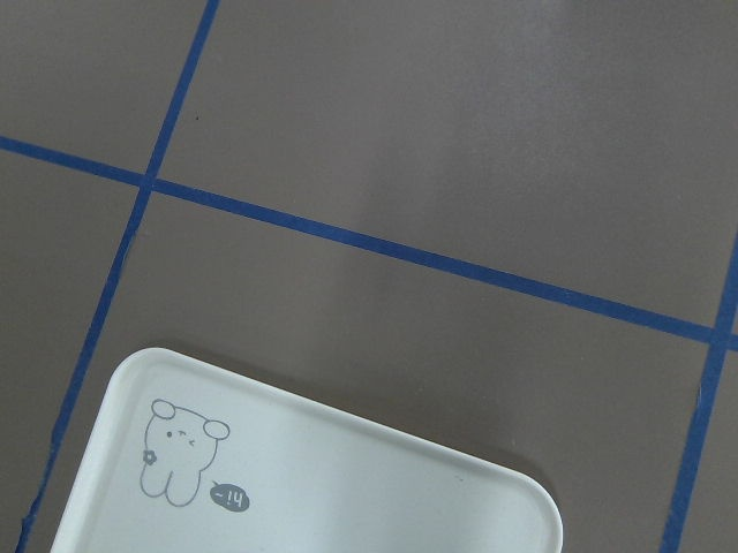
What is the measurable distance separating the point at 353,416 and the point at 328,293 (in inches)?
3.24

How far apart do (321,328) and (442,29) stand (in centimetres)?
22.3

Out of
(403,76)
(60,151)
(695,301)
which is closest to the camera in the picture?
(695,301)

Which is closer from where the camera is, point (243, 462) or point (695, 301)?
point (695, 301)

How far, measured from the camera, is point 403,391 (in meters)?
0.34

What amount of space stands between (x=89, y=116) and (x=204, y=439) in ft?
0.84

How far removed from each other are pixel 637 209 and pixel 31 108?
0.45 metres

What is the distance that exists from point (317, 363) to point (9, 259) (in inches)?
9.87

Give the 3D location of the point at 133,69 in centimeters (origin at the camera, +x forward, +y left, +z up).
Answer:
(40.2, 17.9, 15.6)

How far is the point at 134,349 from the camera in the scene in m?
0.38

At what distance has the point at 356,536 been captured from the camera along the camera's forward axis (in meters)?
0.33

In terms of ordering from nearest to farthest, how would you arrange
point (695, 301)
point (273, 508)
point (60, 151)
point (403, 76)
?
point (695, 301), point (273, 508), point (403, 76), point (60, 151)

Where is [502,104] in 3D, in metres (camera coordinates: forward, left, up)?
(0.355, -0.089, 0.114)

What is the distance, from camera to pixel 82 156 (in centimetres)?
40.0

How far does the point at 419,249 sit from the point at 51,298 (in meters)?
0.27

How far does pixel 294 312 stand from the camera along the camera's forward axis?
0.36 meters

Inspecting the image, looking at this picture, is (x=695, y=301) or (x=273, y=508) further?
(x=273, y=508)

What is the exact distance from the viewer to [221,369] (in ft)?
1.17

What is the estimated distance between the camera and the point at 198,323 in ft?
1.21

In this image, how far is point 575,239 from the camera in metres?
0.34

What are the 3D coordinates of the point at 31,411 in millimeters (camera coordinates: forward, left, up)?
(381, 243, -99)

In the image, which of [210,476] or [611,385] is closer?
[611,385]

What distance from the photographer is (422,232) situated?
35.3 cm
